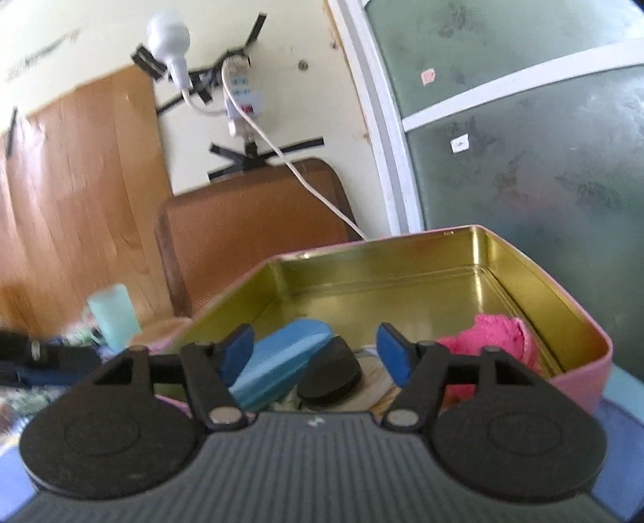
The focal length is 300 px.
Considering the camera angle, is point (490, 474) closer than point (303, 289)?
Yes

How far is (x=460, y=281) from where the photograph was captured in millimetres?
341

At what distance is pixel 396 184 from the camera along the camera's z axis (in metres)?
0.55

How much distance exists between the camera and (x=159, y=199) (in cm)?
49.6

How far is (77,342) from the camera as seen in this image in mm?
425

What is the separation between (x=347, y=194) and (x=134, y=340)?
462 millimetres

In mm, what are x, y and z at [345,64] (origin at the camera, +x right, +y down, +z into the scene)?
(67, -416, 545)

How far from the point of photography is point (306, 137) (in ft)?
1.82

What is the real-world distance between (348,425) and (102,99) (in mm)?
664

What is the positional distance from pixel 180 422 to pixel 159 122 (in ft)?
1.90

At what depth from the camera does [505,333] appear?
14.8 centimetres

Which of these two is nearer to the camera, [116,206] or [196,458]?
[196,458]

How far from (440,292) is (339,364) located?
0.606ft

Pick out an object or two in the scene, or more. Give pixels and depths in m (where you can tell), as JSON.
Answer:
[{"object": "pink tin", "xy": [403, 241], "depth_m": 0.391}, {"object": "window", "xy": [523, 141]}, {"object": "pink cloth", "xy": [495, 338]}, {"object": "blue sponge", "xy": [282, 362], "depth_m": 0.219}]

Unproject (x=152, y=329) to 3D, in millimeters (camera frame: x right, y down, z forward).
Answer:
(-189, 83, 310)

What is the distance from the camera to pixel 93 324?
483 millimetres

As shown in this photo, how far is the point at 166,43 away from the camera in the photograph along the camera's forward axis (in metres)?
0.36

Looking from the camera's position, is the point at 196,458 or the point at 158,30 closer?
the point at 196,458
